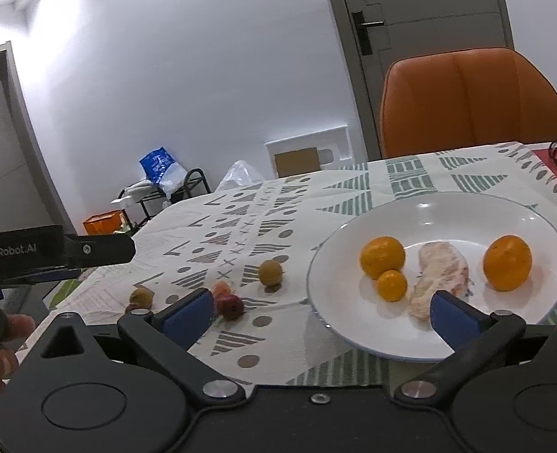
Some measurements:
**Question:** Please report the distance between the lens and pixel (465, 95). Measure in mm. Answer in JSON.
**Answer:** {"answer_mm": 688}

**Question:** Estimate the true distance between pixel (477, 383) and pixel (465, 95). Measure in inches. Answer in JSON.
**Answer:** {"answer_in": 32.9}

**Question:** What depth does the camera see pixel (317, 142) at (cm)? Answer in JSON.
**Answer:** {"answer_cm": 177.4}

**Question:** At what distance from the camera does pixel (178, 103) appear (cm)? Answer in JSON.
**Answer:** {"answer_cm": 191.3}

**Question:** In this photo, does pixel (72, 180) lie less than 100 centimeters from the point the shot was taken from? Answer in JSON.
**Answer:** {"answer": false}

